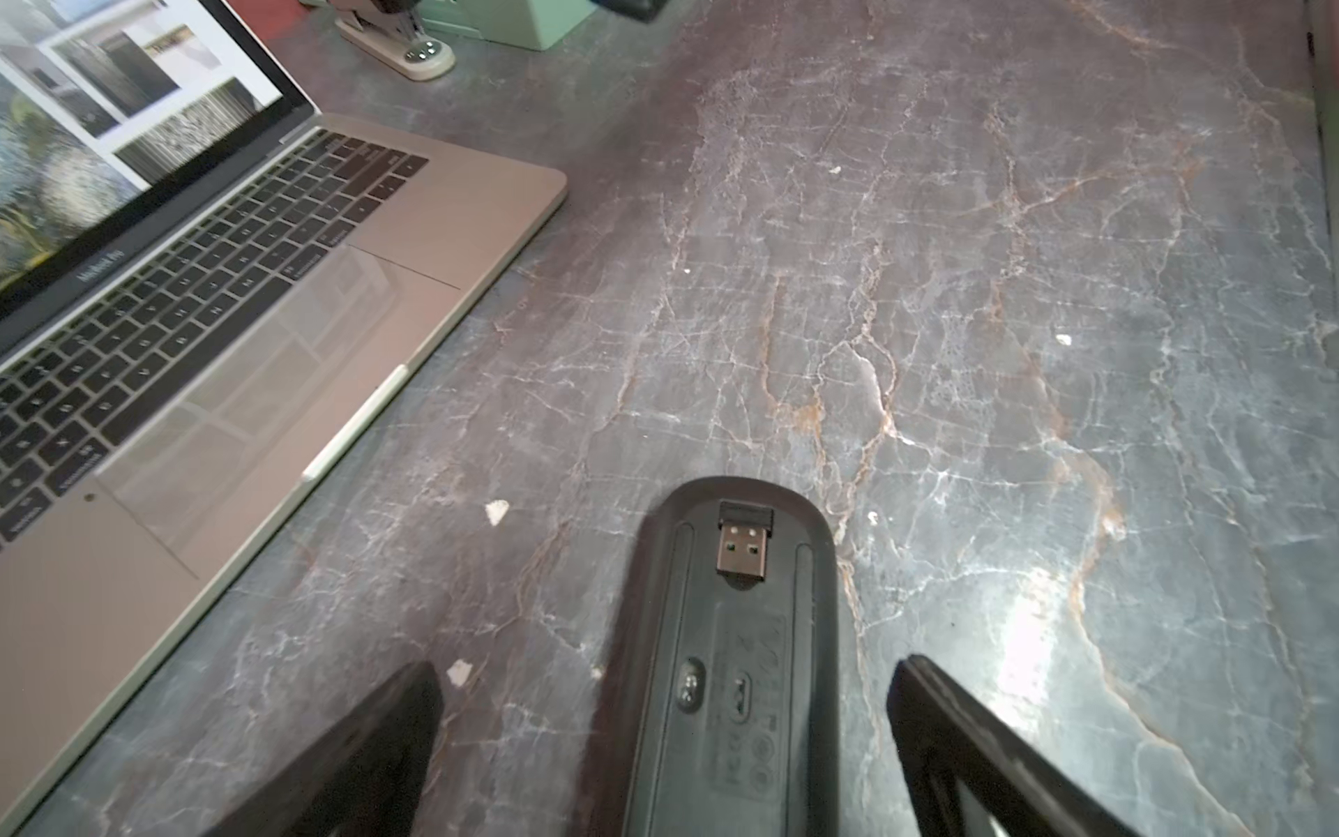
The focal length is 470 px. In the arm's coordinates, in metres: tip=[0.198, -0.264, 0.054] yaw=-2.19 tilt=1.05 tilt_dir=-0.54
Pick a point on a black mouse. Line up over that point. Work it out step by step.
Black mouse: at (732, 711)
Spot straight below the gripper: (676, 688)
Offset right in the image ≈ 0.013 m
Offset up in the image ≈ -0.004 m
Image right, in the arm's axes = (cos(yaw), sin(yaw)) = (cos(-2.19), sin(-2.19)) = (-0.580, -0.814)
Image up, in the arm's axes = (-sin(yaw), cos(yaw)) = (0.814, -0.580)
Move = offset right * image right + offset up * image up = 0.013 * (-0.580, -0.814) + (-0.004) * (0.814, -0.580) = (-0.011, -0.008) m
New position = tip + move = (0.198, -0.264) + (-0.011, -0.008) = (0.187, -0.272) m
Distance to move = sqrt((-0.011)^2 + (-0.008)^2) = 0.014 m
Already lined up (within 0.02 m)? 0.014 < 0.02, so yes
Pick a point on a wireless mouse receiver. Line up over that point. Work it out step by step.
Wireless mouse receiver: at (743, 541)
Spot straight below the gripper: (676, 688)
Offset right in the image ≈ 0.019 m
Offset up in the image ≈ 0.033 m
Image right, in the arm's axes = (cos(yaw), sin(yaw)) = (cos(-2.19), sin(-2.19)) = (-0.580, -0.814)
Image up, in the arm's axes = (-sin(yaw), cos(yaw)) = (0.814, -0.580)
Move = offset right * image right + offset up * image up = 0.019 * (-0.580, -0.814) + 0.033 * (0.814, -0.580) = (0.016, -0.035) m
New position = tip + move = (0.198, -0.264) + (0.016, -0.035) = (0.214, -0.299) m
Distance to move = sqrt(0.016^2 + (-0.035)^2) = 0.038 m
Already lined up (within 0.02 m)? 0.038 >= 0.02, so no
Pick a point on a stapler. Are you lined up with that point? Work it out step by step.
Stapler: at (406, 44)
Spot straight below the gripper: (676, 688)
Offset right in the image ≈ -0.197 m
Offset up in the image ≈ 0.396 m
Image right, in the arm's axes = (cos(yaw), sin(yaw)) = (cos(-2.19), sin(-2.19)) = (-0.580, -0.814)
Image up, in the arm's axes = (-sin(yaw), cos(yaw)) = (0.814, -0.580)
Move = offset right * image right + offset up * image up = -0.197 * (-0.580, -0.814) + 0.396 * (0.814, -0.580) = (0.437, -0.069) m
New position = tip + move = (0.198, -0.264) + (0.437, -0.069) = (0.635, -0.333) m
Distance to move = sqrt(0.437^2 + (-0.069)^2) = 0.442 m
Lined up (within 0.02 m)? 0.442 >= 0.02, so no
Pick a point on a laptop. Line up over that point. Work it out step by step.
Laptop: at (217, 376)
Spot straight below the gripper: (676, 688)
Offset right in the image ≈ -0.205 m
Offset up in the image ≈ 0.118 m
Image right, in the arm's axes = (cos(yaw), sin(yaw)) = (cos(-2.19), sin(-2.19)) = (-0.580, -0.814)
Image up, in the arm's axes = (-sin(yaw), cos(yaw)) = (0.814, -0.580)
Move = offset right * image right + offset up * image up = -0.205 * (-0.580, -0.814) + 0.118 * (0.814, -0.580) = (0.215, 0.098) m
New position = tip + move = (0.198, -0.264) + (0.215, 0.098) = (0.413, -0.166) m
Distance to move = sqrt(0.215^2 + 0.098^2) = 0.236 m
Already lined up (within 0.02 m)? 0.236 >= 0.02, so no
